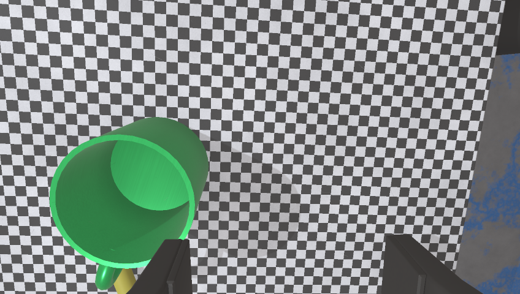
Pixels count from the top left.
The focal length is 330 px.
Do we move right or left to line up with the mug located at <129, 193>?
left
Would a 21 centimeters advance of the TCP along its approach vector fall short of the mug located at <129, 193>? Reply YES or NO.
NO
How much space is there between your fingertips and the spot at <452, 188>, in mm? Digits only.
245
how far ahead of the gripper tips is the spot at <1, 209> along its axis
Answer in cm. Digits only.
16.9
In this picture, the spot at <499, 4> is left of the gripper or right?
right
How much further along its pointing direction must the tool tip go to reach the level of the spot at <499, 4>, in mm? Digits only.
184
